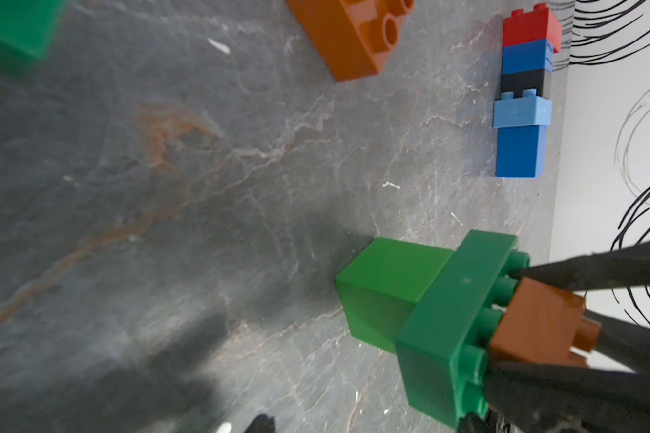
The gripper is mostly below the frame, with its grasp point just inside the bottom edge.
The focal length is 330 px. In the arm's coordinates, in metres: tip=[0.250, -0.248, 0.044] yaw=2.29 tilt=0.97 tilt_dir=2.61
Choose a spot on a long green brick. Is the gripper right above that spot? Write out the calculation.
Long green brick: at (441, 342)
Spot straight below the gripper: (281, 381)
Offset right in the picture ≈ 0.015 m
Offset up in the picture ≈ 0.024 m
Picture right, in the arm's axes = (cos(yaw), sin(yaw)) = (cos(2.29), sin(2.29)) = (-0.659, 0.752)
Picture up, in the arm's axes = (-sin(yaw), cos(yaw)) = (-0.752, -0.659)
Move = offset right * picture right + offset up * picture up = 0.015 * (-0.659, 0.752) + 0.024 * (-0.752, -0.659) = (-0.028, -0.005) m
Target = tip + move = (0.250, -0.248) + (-0.028, -0.005) = (0.222, -0.253) m
Distance to move = sqrt((-0.028)^2 + (-0.005)^2) = 0.028 m
Lined up (within 0.02 m)? 0.028 >= 0.02, so no
